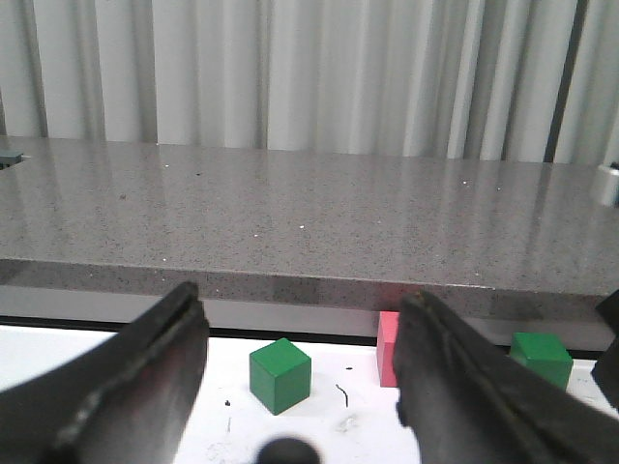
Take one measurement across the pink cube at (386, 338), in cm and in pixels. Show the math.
True size ≈ 8.2 cm
Endpoints: (385, 386), (388, 311)
Size in the image = sqrt((388 - 385)^2 + (386 - 311)^2) = 75 px
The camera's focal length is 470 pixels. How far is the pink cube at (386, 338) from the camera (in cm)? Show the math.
Depth = focal length * true size / size in the image = 470 * 8.2 / 75 = 51.4 cm
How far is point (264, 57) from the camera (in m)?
1.150
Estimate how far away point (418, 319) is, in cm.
10.1
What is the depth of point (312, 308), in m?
0.595
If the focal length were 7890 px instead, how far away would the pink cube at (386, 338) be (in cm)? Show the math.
Depth = focal length * true size / size in the image = 7890 * 8.2 / 75 = 862.6 cm
